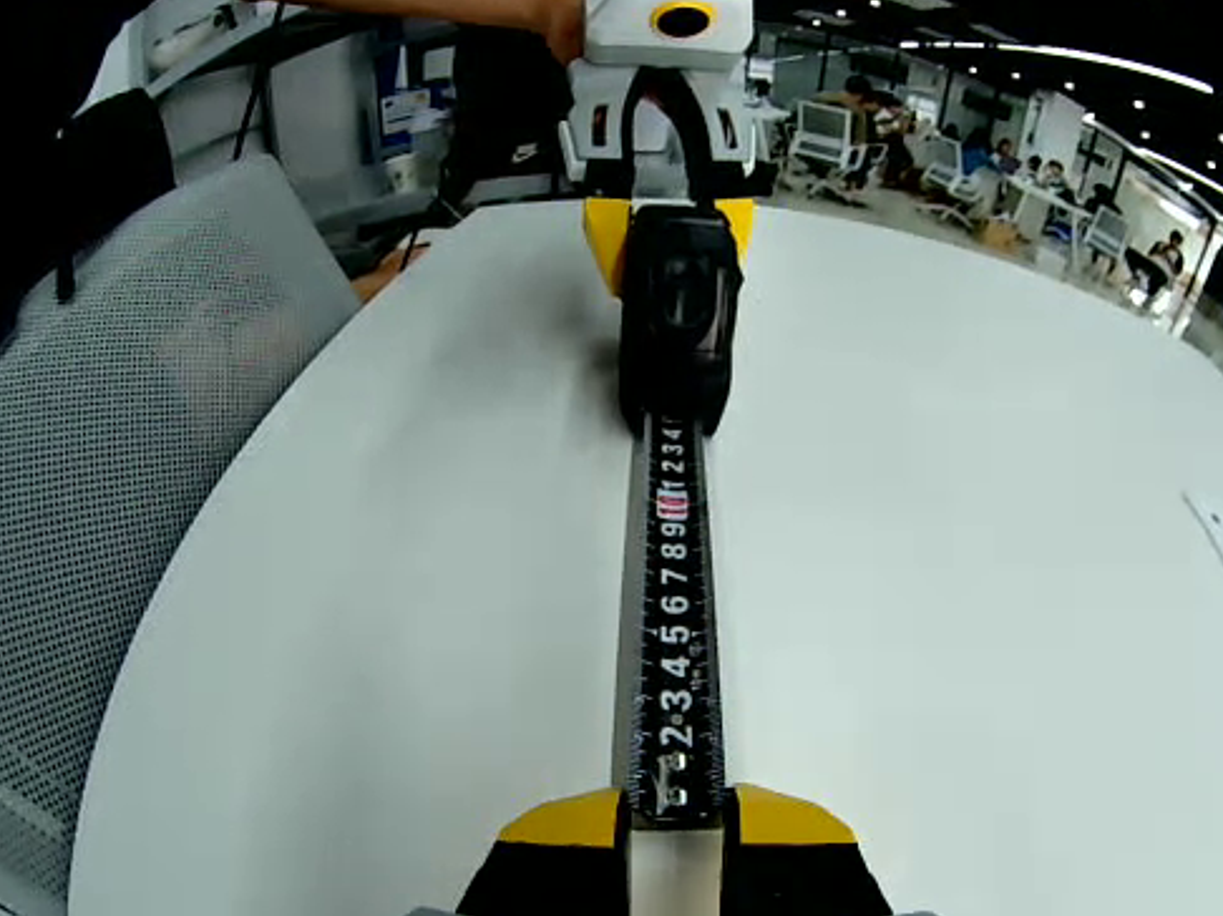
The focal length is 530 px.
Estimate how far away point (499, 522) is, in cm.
17.9
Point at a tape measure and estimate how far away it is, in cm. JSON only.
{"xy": [675, 741], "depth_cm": 12.4}
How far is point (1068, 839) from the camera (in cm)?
10.8
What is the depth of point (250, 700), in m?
0.122
